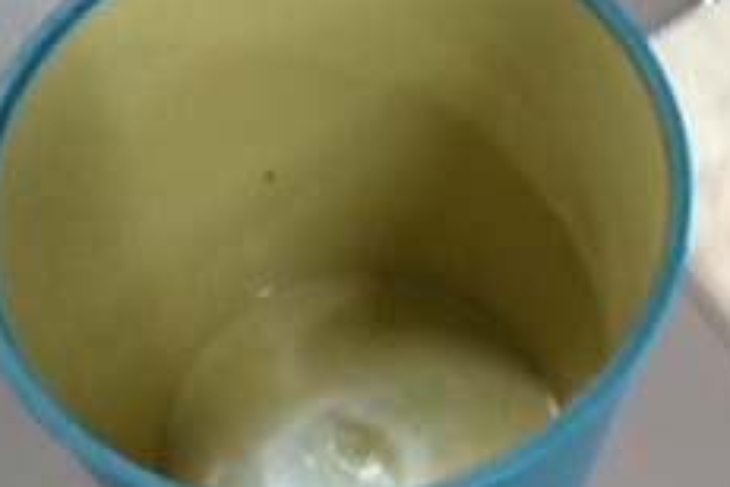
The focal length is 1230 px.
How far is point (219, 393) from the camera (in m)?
0.204
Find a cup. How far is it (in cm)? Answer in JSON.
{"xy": [327, 200], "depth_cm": 18.8}
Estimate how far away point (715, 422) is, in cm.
38.4
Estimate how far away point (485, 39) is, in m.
0.153
